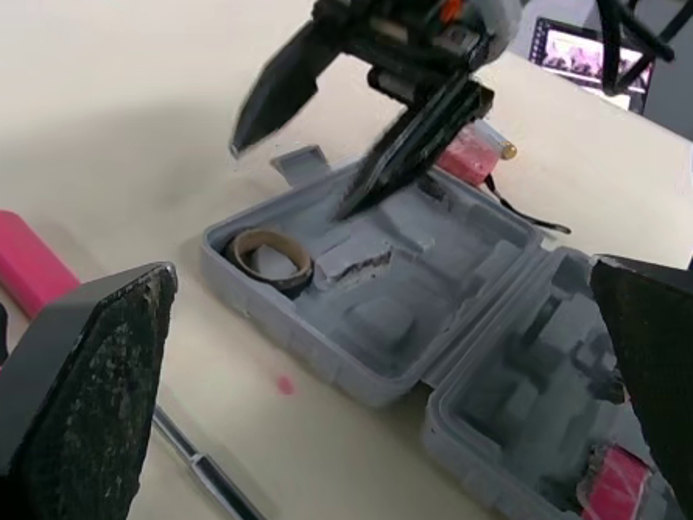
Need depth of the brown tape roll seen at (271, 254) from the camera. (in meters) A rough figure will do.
0.29 metres
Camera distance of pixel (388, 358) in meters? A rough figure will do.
0.27 metres
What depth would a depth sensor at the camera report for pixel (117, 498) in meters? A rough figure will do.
0.08 metres
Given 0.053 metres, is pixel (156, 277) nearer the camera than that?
No
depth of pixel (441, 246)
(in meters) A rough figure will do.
0.35 metres
